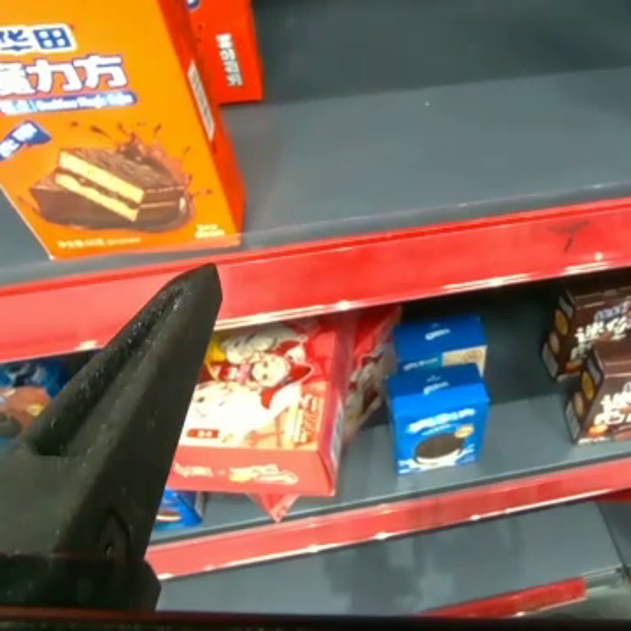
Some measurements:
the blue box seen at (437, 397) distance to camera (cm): 57.1
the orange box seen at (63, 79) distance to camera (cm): 22.8
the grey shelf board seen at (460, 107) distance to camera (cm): 37.9
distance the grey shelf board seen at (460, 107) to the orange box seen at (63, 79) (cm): 23.5
